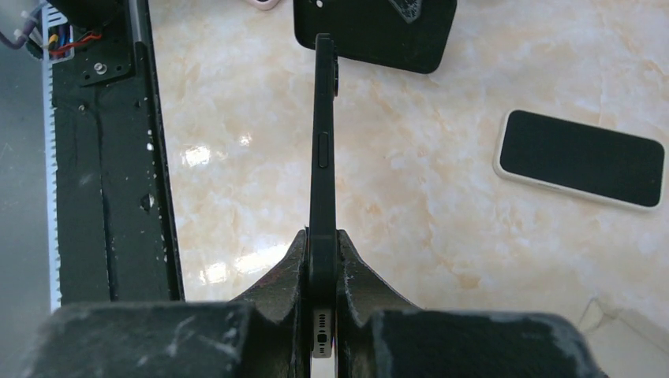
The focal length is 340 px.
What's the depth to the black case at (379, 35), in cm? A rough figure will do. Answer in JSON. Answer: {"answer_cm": 34}
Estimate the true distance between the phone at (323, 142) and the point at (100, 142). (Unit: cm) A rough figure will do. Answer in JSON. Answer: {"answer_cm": 38}
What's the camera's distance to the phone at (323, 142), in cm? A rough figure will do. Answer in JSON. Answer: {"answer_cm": 12}
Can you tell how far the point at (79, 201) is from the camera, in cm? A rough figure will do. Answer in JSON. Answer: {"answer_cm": 37}
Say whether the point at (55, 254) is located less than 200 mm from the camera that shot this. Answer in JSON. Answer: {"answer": false}
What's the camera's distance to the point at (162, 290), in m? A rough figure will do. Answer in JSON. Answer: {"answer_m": 0.35}
